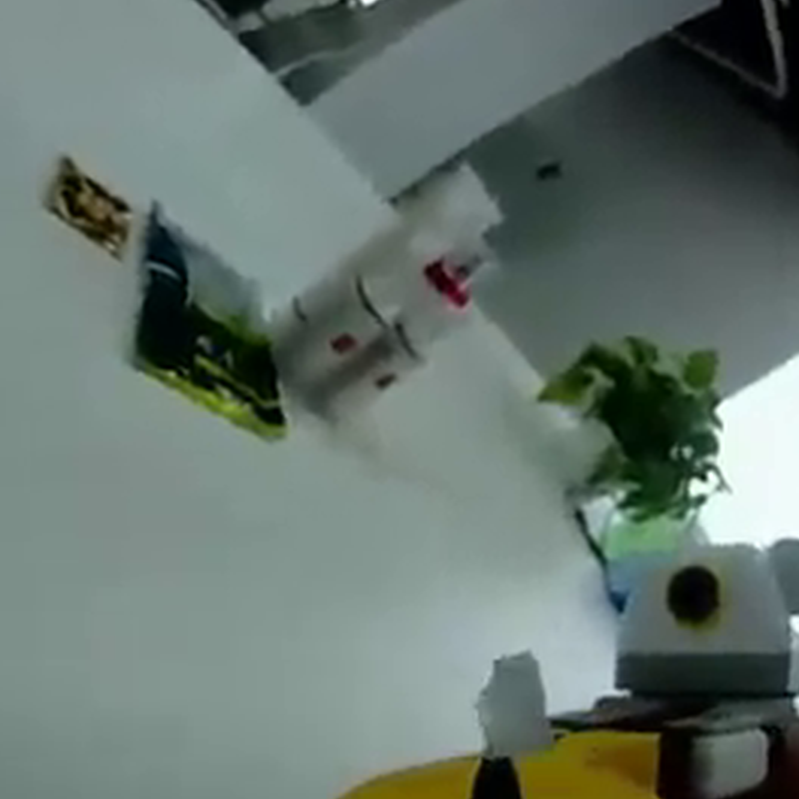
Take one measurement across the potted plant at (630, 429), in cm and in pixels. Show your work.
Physical span: about 39.0 cm
Edge pixels: (626, 337), (636, 534)
Apparent span = sqrt((636 - 626)^2 + (534 - 337)^2) = 197 px
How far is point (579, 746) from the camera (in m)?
0.155
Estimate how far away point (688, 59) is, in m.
3.251
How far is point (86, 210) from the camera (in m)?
0.300
